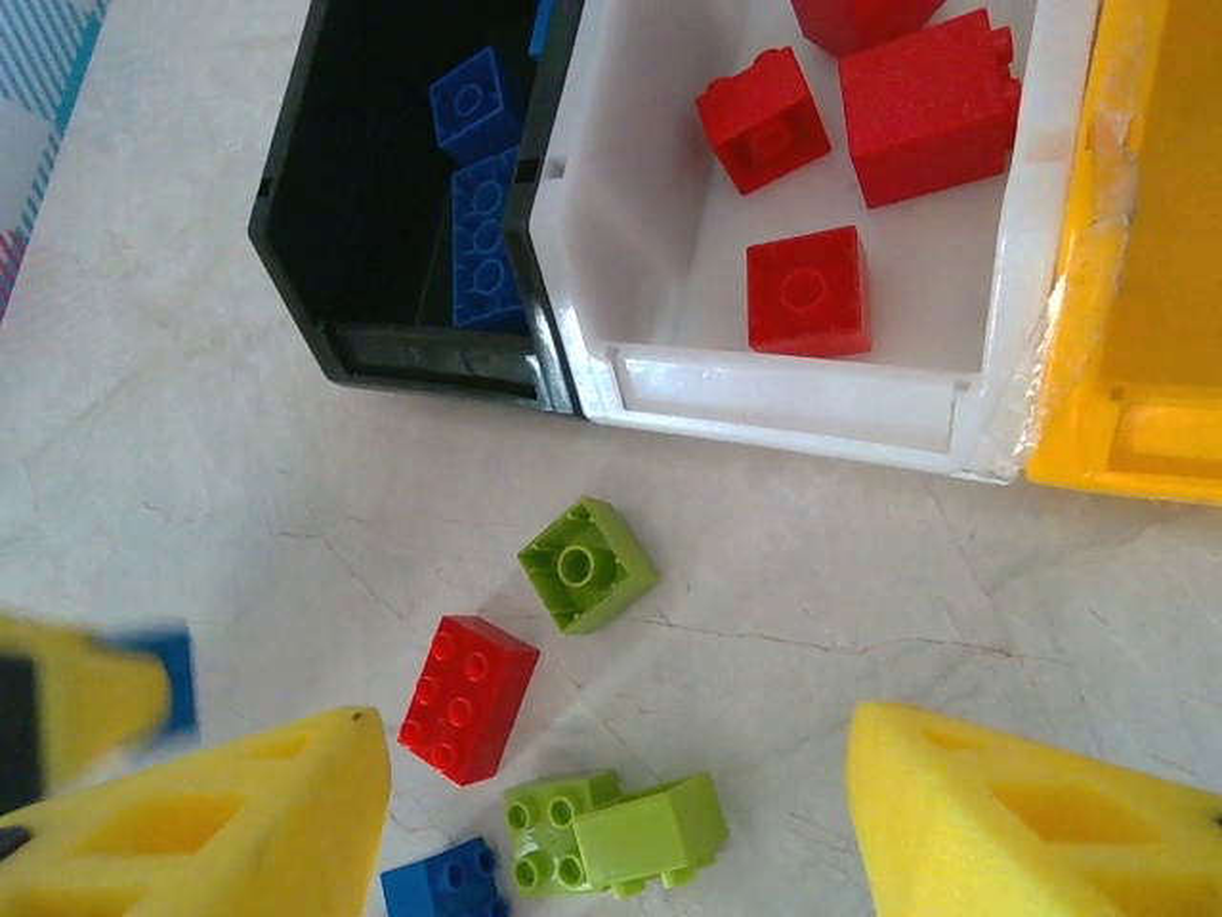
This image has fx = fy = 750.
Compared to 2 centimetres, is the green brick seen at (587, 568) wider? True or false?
true
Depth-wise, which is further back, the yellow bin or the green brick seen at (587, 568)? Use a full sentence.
When the yellow bin and the green brick seen at (587, 568) are compared by camera distance, the farther is the green brick.
